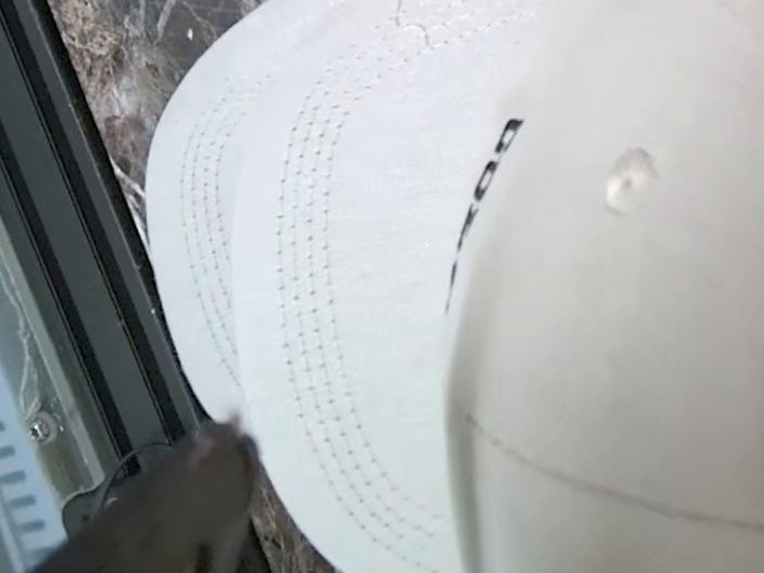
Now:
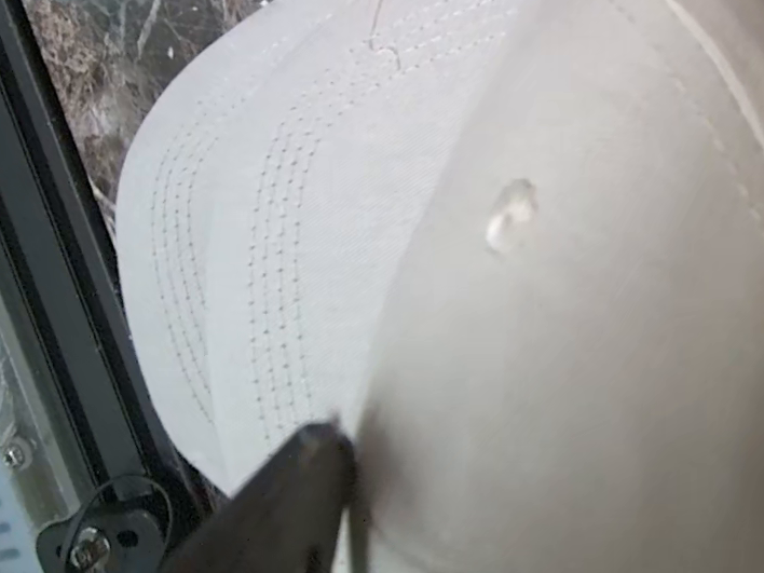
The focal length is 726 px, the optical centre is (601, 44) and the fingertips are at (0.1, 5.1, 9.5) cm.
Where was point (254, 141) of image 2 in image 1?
[279, 115]
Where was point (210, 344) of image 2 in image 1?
[238, 311]
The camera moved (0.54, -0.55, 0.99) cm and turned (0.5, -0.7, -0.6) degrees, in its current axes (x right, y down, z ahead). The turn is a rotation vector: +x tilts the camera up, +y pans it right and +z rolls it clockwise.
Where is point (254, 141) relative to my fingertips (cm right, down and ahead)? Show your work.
In image 1: (279, 115)
Lens distortion: small
With the camera's turn undone = (279, 115) rotated by (-0.5, 0.7, 0.6) degrees = (289, 118)
Parallax in x = 289 - 254 = 35 px
Pixels from centre = 289 - 601 = -312 px
Depth = (focal length * move right - pixels from centre * move ahead) / parallax = (726 * 0.54 - (-312) * 0.99) / 35 = (392.04 - (-308.88)) / 35 = 700.92 / 35 = 20.0 cm
Right of the camera: about -9.6 cm
Down from the camera: about 2.5 cm
From the fingertips = (right, down, depth) - fingertips = (-9.6, 2.5, 20.0) - (0.1, 5.1, 9.5) = (-9.7, -2.6, 10.5) cm
Between the fingers? no
